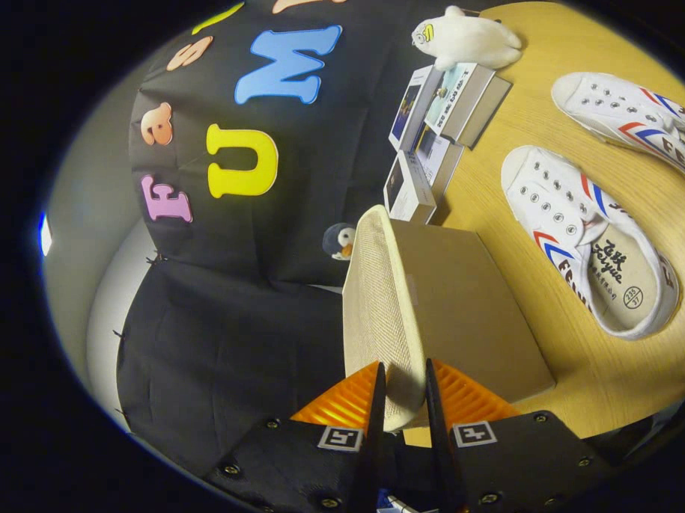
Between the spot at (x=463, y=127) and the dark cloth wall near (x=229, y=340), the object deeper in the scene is the dark cloth wall near (x=229, y=340).
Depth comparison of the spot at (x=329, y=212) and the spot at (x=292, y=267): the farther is the spot at (x=292, y=267).
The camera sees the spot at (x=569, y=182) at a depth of 122 mm.
